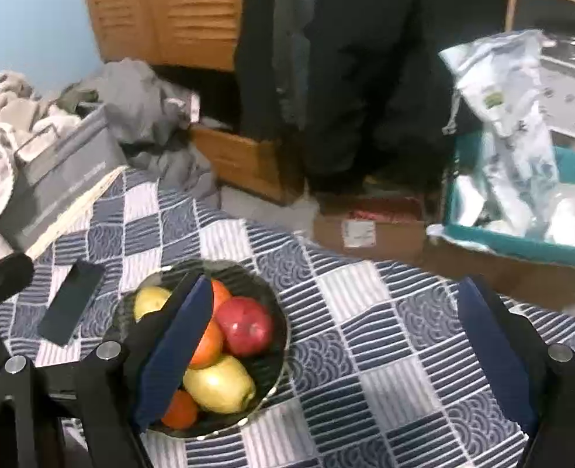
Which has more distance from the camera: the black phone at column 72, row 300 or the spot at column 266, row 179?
the spot at column 266, row 179
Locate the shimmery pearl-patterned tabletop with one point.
can't see any shimmery pearl-patterned tabletop
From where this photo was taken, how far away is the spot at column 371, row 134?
approximately 710 mm
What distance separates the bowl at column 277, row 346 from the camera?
approximately 390 mm
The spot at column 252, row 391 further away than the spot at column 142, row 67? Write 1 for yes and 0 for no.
0
